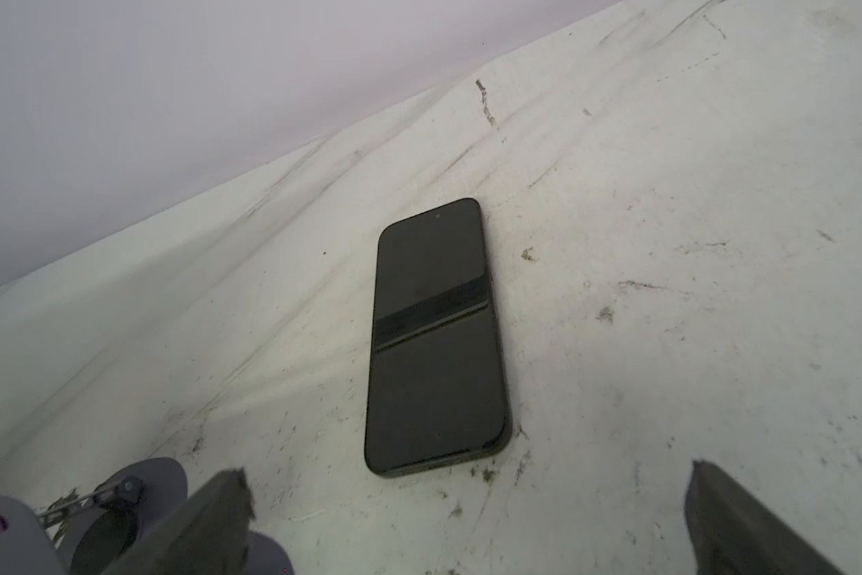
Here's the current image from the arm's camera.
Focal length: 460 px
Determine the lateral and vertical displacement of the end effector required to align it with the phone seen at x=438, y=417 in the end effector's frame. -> Left 0.8 cm, then down 8.2 cm
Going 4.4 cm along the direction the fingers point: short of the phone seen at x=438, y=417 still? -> Yes
